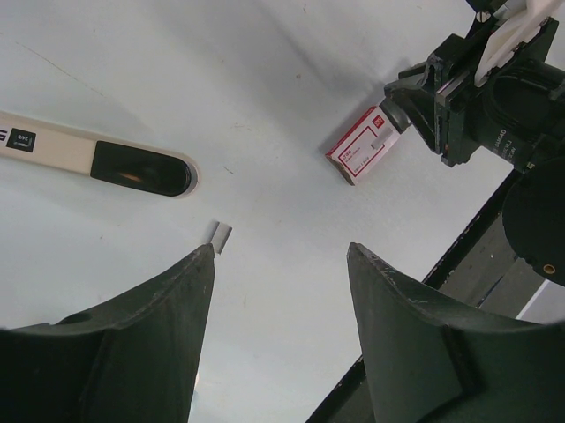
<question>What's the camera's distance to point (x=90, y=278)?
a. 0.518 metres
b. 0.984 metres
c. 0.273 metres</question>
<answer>c</answer>
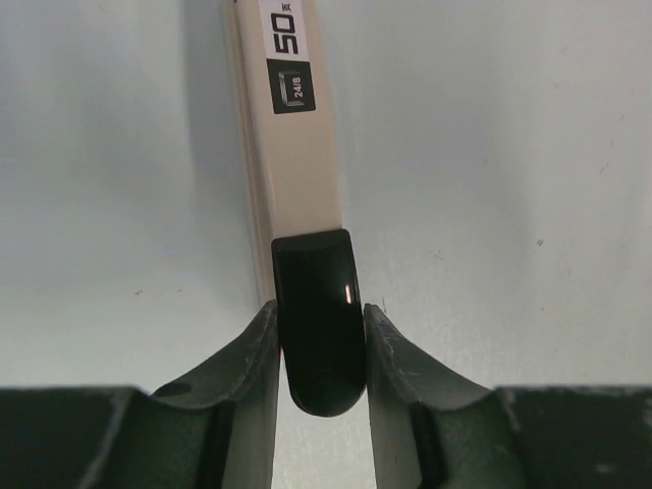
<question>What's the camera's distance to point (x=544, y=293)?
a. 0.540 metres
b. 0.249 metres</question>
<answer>b</answer>
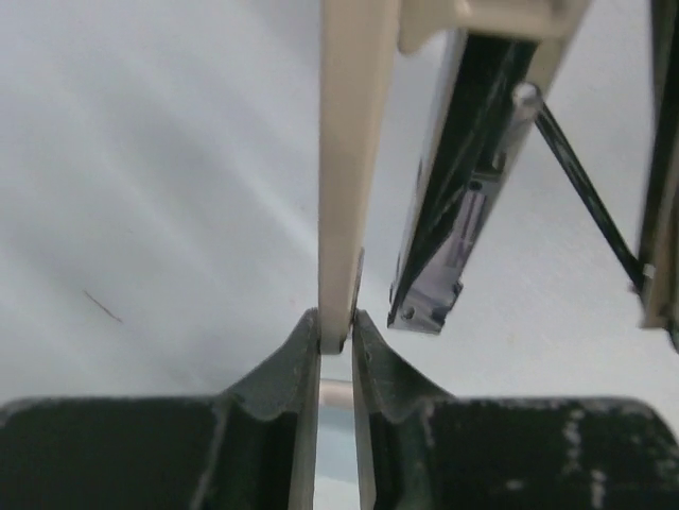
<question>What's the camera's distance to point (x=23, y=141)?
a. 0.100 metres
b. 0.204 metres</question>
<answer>b</answer>
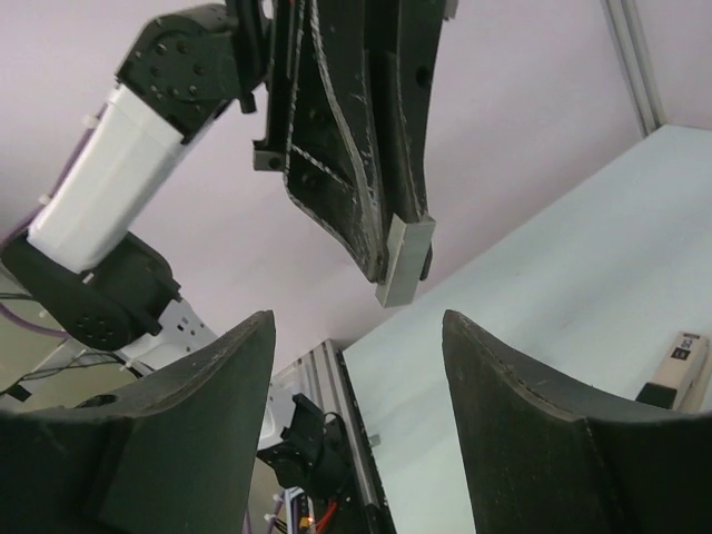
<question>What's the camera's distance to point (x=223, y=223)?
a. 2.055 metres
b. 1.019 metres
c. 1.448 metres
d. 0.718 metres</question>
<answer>d</answer>
